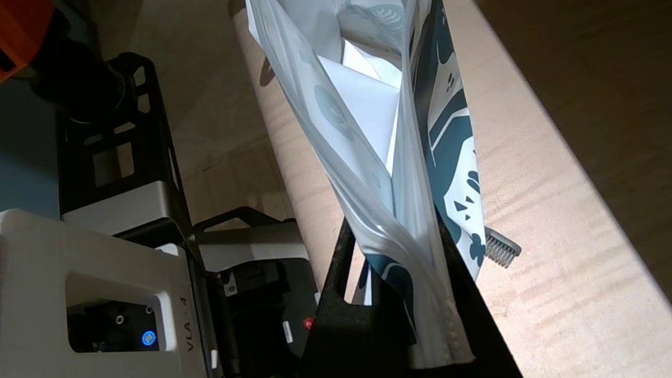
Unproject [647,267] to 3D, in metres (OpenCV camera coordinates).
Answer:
(0.199, 0.050, 0.254)

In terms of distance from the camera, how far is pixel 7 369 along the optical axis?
24.7cm

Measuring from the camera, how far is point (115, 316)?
508 millimetres

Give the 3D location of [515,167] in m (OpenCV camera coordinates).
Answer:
(0.132, -0.016, 0.300)

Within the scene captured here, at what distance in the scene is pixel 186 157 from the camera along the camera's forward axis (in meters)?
1.335

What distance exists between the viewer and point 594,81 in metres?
0.306

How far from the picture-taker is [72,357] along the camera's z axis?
0.295 meters

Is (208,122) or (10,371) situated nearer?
(10,371)

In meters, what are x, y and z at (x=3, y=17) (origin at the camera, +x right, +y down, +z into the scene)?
(-0.322, -0.167, 0.417)

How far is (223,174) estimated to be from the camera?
1.269 meters

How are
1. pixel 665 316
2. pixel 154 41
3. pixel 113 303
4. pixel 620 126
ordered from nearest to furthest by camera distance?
pixel 665 316, pixel 620 126, pixel 113 303, pixel 154 41

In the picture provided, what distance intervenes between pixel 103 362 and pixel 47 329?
0.057m

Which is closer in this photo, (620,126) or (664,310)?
(664,310)

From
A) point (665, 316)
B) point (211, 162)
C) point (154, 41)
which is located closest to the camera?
point (665, 316)

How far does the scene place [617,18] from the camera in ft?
1.043

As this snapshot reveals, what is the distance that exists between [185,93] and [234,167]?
0.365m

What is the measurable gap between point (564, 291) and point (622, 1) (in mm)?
239

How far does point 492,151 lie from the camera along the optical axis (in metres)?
0.309

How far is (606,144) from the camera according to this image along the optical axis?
28.8cm

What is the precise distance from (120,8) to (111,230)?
4.903 feet

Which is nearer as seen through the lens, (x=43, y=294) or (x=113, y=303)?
(x=43, y=294)

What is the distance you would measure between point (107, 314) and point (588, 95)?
0.553 metres

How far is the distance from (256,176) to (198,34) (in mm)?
637
